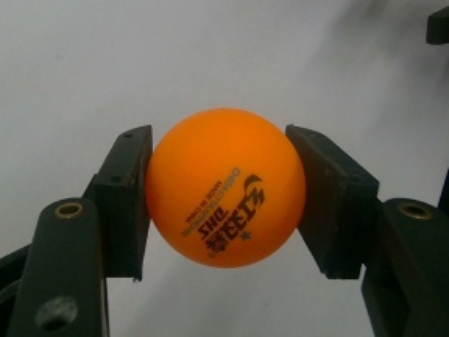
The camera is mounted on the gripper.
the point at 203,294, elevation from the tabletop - 0.000 metres.
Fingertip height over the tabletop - 0.080 metres.
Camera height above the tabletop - 0.178 metres.
